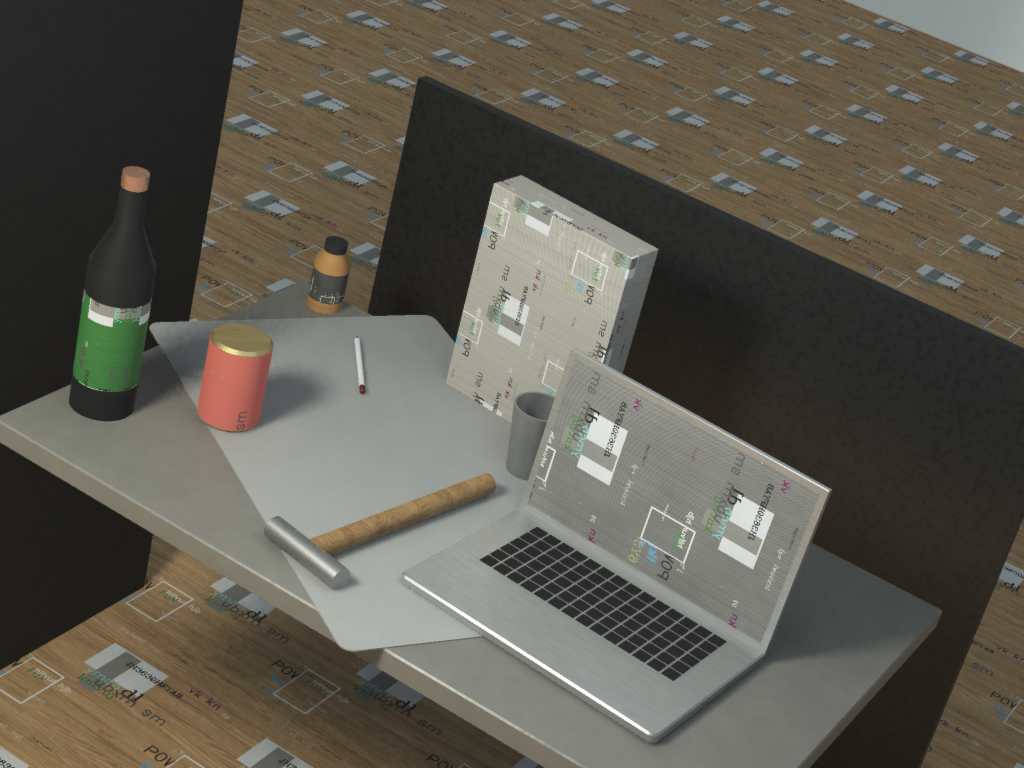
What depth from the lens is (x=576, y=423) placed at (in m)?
2.334

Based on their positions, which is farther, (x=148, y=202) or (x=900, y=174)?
(x=900, y=174)

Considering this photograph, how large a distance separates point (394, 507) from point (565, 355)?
1.054ft

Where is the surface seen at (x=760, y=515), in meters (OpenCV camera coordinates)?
(0.267, 0.141, 2.222)

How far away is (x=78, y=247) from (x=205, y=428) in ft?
1.246

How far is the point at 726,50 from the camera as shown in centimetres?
603.8

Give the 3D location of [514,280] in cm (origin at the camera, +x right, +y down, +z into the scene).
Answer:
(0.3, -12.6, 252.3)

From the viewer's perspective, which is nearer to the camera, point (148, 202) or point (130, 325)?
point (130, 325)

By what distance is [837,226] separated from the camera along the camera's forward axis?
5064 mm

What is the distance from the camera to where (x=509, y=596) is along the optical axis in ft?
7.343

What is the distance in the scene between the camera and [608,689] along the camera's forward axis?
2133mm

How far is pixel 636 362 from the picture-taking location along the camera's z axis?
280.3 centimetres

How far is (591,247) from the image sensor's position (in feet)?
7.994

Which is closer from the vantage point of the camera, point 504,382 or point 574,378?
point 574,378

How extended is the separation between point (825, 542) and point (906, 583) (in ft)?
0.392

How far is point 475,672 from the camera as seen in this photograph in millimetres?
2131

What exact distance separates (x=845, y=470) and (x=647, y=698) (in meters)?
0.658
